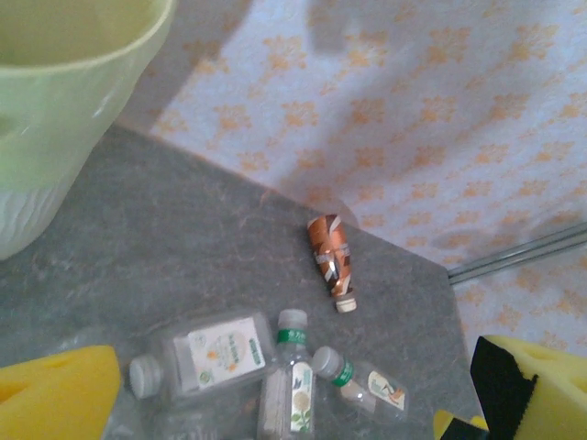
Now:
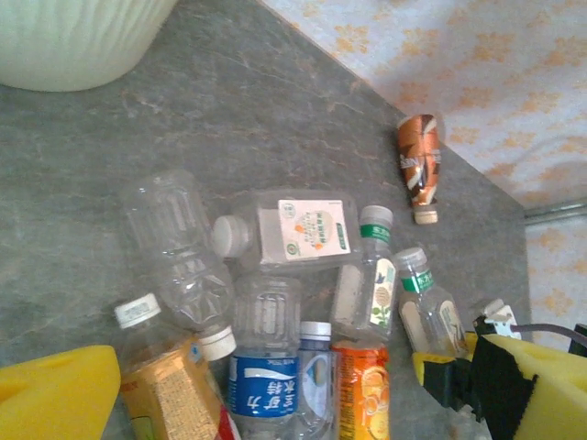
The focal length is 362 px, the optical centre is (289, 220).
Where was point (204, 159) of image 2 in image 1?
[118, 301]
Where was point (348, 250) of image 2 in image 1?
[262, 364]
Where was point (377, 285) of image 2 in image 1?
[294, 391]
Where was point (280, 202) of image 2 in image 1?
[190, 334]
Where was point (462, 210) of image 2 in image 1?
[385, 286]
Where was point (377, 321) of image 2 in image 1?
[298, 427]
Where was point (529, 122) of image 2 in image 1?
[422, 205]
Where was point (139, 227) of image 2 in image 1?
hidden
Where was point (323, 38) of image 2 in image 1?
[228, 163]
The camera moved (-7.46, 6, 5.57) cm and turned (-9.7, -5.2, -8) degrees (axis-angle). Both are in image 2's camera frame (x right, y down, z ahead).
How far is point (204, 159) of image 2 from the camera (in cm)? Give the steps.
In image 1: (118, 301)
Lens distortion: small
With the camera's turn undone = (118, 301) rotated by (9.7, 5.2, 8) degrees = (154, 216)
Disparity in y = 216 - 159 = 57 px
Pixels from centre = 216 - 220 = -4 px
Depth = (focal length * move down - pixels from centre * move ahead) / disparity = (362 * 6 - (-4) * 5.57) / 57 = (2172 - (-22.28)) / 57 = 2194.28 / 57 = 38.5 cm
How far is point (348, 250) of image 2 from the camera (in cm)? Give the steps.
In image 1: (262, 364)
Lens distortion: small
With the camera's turn undone = (262, 364) rotated by (9.7, 5.2, 8) degrees = (281, 294)
Disparity in x = 281 - 348 = -67 px
Pixels from centre = 281 - 289 = -8 px
Depth = (focal length * move right - pixels from centre * move ahead) / disparity = (362 * (-7.46) - (-8) * 5.57) / (-67) = (-2700.52 - (-44.56)) / (-67) = -2655.96 / (-67) = 39.6 cm
